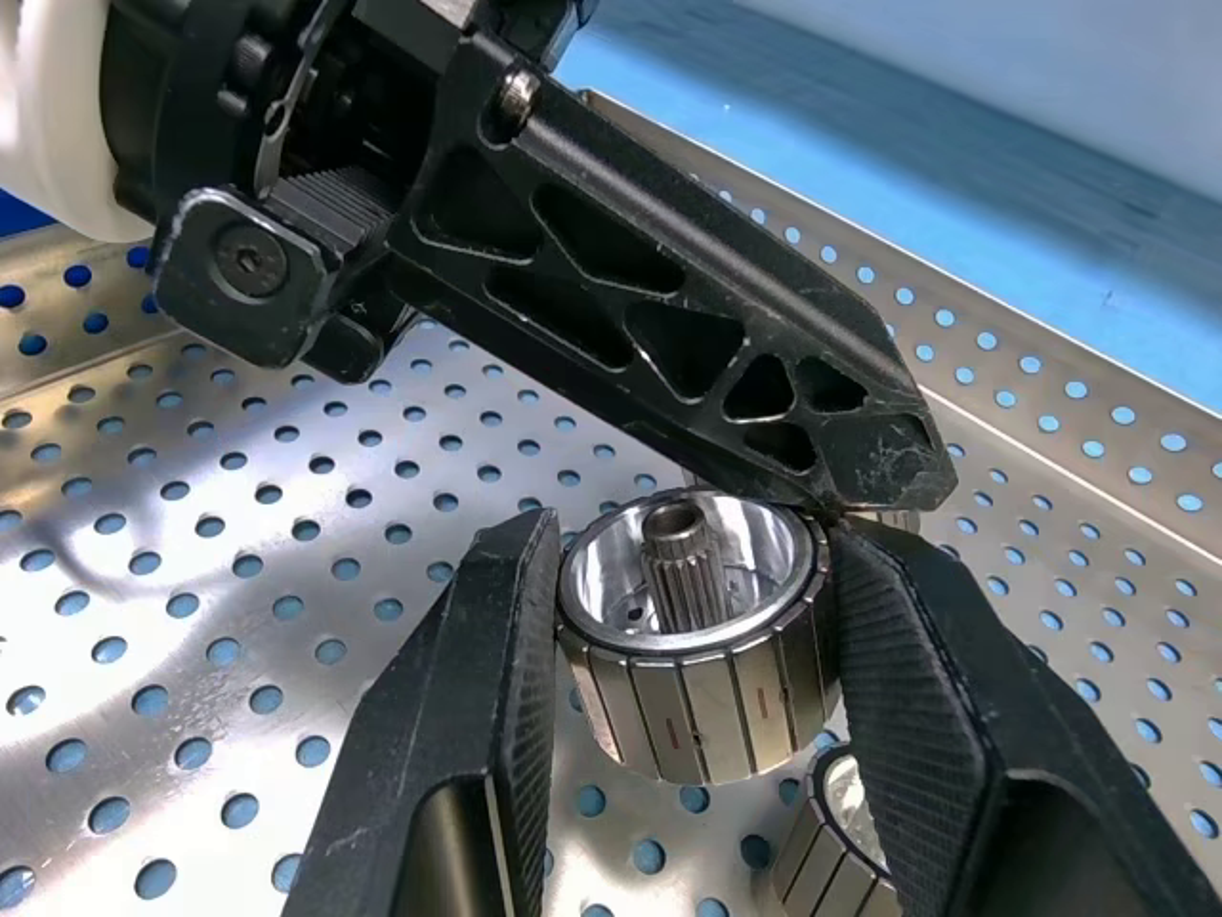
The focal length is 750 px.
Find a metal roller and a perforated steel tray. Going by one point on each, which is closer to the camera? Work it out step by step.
Metal roller: pixel (694, 602), depth ≈ 8.6 cm
Perforated steel tray: pixel (231, 535), depth ≈ 16.9 cm
Comparison: 8.6 < 16.9
Closer to the camera: metal roller
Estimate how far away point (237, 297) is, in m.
0.068
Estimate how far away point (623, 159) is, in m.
0.072
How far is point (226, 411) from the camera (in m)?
0.192
